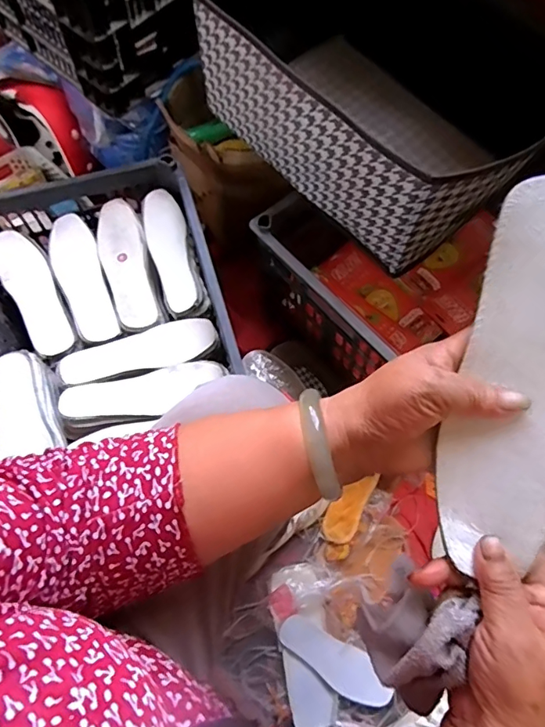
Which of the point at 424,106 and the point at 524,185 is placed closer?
the point at 524,185

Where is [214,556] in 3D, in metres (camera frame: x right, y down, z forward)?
(-0.039, 0.131, 0.332)

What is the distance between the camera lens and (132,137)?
0.923 m

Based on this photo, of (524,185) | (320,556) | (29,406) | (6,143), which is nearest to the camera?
(524,185)

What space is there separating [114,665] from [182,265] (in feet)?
1.961

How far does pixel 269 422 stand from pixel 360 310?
2.018 ft

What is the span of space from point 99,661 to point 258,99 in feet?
2.088

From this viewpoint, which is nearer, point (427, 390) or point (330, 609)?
point (427, 390)

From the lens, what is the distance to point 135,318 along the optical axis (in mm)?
736

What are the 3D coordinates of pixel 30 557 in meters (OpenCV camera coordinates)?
(-0.132, 0.106, 0.269)

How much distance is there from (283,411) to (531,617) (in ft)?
0.608

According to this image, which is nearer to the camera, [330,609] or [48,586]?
[48,586]

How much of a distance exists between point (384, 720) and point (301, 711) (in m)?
0.117

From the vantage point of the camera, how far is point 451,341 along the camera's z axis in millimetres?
306

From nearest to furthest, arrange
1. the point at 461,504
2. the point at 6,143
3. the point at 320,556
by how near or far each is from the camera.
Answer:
the point at 461,504 < the point at 320,556 < the point at 6,143

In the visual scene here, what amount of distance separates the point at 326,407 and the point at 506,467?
114 mm

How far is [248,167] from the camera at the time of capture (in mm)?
801

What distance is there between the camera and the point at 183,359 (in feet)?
2.309

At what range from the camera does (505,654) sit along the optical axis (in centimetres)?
24.9

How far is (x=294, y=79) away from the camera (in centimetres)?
58.5

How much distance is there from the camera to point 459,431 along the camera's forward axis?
11.88 inches

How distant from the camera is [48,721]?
201 mm

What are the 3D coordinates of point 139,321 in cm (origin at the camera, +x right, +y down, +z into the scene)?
(-19.5, -6.1, 73.5)
